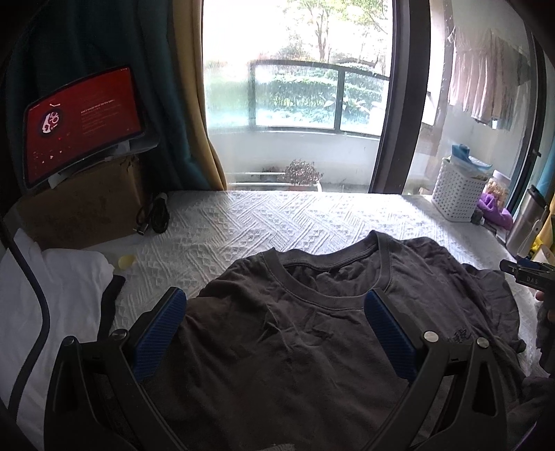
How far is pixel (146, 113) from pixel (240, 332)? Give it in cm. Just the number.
35.9
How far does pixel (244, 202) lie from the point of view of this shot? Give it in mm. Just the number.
396
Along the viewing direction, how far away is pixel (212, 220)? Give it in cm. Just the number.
35.0
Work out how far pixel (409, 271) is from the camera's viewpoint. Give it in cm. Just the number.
26.3
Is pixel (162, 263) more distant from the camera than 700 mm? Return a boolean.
False
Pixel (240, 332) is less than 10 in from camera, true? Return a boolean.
True
